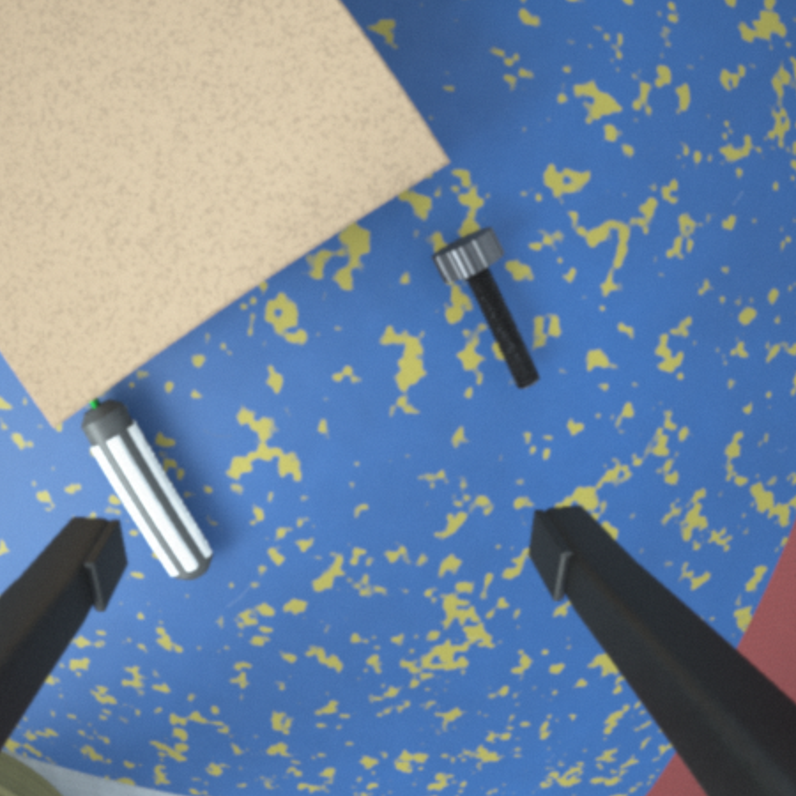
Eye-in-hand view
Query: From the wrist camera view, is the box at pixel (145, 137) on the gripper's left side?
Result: yes
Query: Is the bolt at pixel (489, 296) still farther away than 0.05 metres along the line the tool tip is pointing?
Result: yes
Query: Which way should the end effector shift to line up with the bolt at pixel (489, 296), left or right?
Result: right
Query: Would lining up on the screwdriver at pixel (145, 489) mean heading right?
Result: no
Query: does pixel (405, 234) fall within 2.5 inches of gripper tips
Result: no
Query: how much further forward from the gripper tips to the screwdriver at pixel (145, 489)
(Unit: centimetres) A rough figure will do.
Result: approx. 6 centimetres
